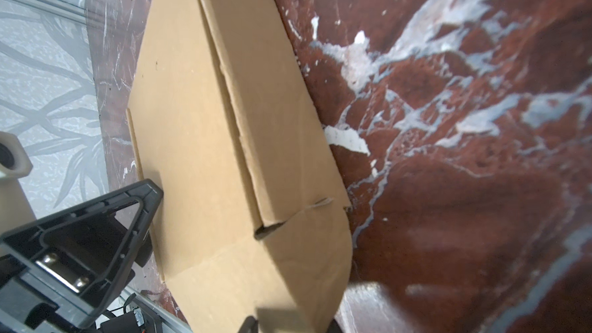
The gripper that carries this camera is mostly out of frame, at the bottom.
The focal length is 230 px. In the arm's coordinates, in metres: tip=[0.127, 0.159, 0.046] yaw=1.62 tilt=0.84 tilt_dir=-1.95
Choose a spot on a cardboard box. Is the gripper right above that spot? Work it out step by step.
Cardboard box: pixel (253, 246)
Where the gripper would land: (288, 326)
Error right in the image ≈ -0.003 m
Error up in the image ≈ 0.036 m
Image right, in the arm's axes = (cos(yaw), sin(yaw)) = (cos(1.62), sin(1.62)) = (-0.049, 0.999)
Image up, in the arm's axes = (-sin(yaw), cos(yaw)) = (-0.999, -0.049)
Move = error right × image right + error up × image up = -0.003 × (-0.049, 0.999) + 0.036 × (-0.999, -0.049) = (-0.036, -0.005) m
New position = tip + move = (0.127, 0.159) + (-0.036, -0.005) = (0.091, 0.154) m
Length of the move = √((-0.036)² + (-0.005)²) = 0.036 m
Lined up (within 0.02 m)? 0.036 ≥ 0.02, so no
